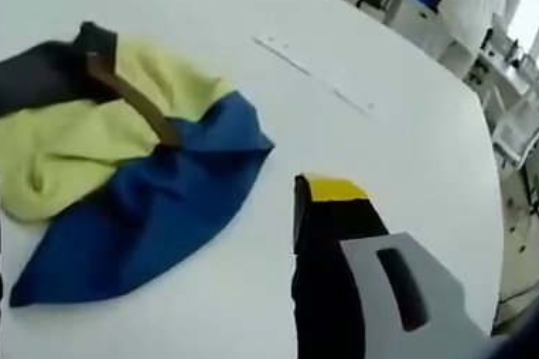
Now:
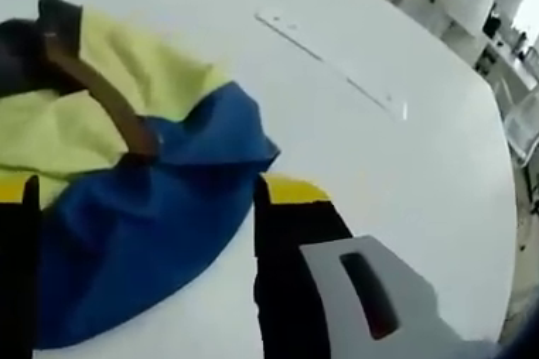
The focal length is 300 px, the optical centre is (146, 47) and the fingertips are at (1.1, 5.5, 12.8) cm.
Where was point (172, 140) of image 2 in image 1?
[192, 134]
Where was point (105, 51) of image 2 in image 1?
[135, 67]
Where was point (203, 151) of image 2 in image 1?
[215, 142]
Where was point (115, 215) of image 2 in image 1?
[154, 192]
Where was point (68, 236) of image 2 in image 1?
[119, 208]
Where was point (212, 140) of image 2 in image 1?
[222, 134]
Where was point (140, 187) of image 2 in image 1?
[170, 169]
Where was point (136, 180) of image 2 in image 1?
[167, 164]
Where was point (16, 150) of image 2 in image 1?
[68, 145]
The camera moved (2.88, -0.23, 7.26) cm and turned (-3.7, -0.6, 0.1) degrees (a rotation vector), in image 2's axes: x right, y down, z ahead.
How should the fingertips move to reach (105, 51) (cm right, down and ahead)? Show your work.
In image 1: (135, 67)
Lens distortion: small
Without the rotation = (135, 67) rotated by (3.7, 0.6, -0.1) degrees = (138, 48)
Parallax in x = 138 - 105 = 33 px
Pixels from centre = 138 - 146 = -8 px
Depth = (focal length * move right - pixels from centre * move ahead) / parallax = (300 * 2.88 - (-8) * 7.26) / 33 = (864 - (-58.08)) / 33 = 922.08 / 33 = 27.9 cm
Right of the camera = (x - centre x) * depth / focal length = (105 - 146) * 27.9 / 300 = -3.8 cm
Down from the camera = (y - centre y) * depth / focal length = (51 - 47) * 27.9 / 300 = 0.4 cm
Offset = (right, down, depth) - fingertips = (-3.8, 0.4, 27.9) - (1.1, 5.5, 12.8) = (-4.9, -5.1, 15.1) cm
Would the fingertips close on that exact spot? no
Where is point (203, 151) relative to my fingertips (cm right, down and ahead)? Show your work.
In image 1: (215, 142)
Lens distortion: small
Without the rotation = (215, 142) rotated by (3.7, 0.6, -0.1) degrees = (217, 121)
Parallax in y = 121 - 151 = -30 px
Pixels from centre = 121 - 47 = 74 px
Depth = (focal length * move down - pixels from centre * move ahead) / parallax = (300 * (-0.23) - 74 * 7.26) / (-30) = (-69 - 537.24) / (-30) = -606.24 / (-30) = 20.2 cm
Right of the camera: about 4.0 cm
Down from the camera: about 7.4 cm
Offset = (right, down, depth) - fingertips = (4.0, 7.4, 20.2) - (1.1, 5.5, 12.8) = (2.9, 1.9, 7.4) cm
Would the fingertips close on that exact spot? no
